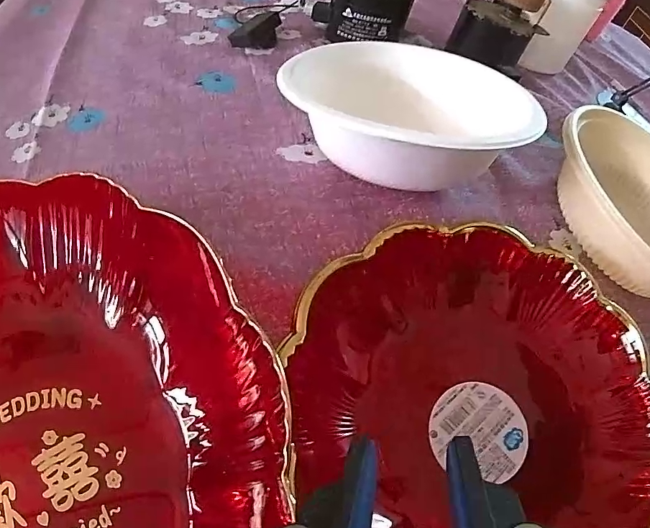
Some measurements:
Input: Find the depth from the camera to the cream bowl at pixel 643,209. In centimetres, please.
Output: 25.9 cm
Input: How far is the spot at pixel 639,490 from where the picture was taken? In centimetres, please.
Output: 12.1 cm
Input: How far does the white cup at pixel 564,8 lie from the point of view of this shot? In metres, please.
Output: 0.284 m
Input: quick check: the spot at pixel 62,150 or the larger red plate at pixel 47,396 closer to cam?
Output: the larger red plate at pixel 47,396
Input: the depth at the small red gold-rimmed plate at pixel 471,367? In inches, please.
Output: 6.6 in
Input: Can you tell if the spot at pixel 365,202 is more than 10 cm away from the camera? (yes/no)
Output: yes
